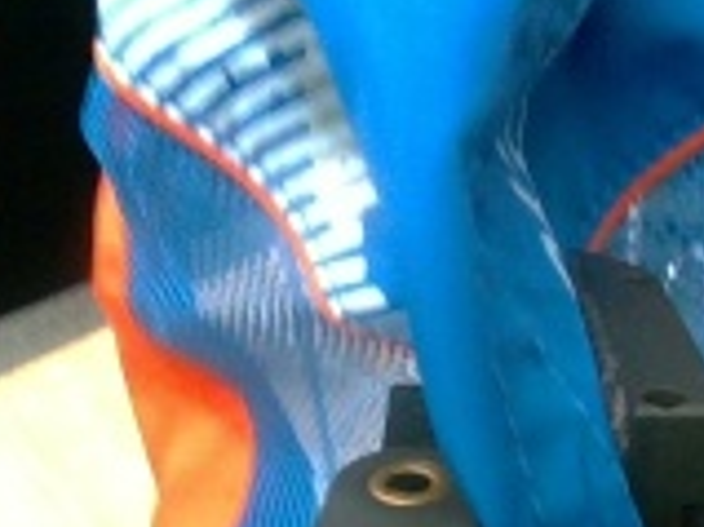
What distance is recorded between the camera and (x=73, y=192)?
1.563 metres

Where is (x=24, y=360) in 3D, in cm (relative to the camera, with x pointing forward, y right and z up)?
(158.9, -51.7, -15.7)

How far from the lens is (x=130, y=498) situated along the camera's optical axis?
22.40 inches

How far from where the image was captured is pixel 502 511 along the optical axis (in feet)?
0.231

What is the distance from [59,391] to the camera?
655mm

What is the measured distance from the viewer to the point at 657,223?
12.1 centimetres

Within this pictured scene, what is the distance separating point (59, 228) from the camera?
1.586m

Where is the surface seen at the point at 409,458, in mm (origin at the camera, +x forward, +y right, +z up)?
(78, 5, -16)

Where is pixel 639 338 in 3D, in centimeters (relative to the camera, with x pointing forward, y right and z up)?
(8.8, 2.7, -0.7)

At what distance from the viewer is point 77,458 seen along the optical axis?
1.978 ft

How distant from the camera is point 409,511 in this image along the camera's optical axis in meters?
0.071

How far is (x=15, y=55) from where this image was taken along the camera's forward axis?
4.657ft
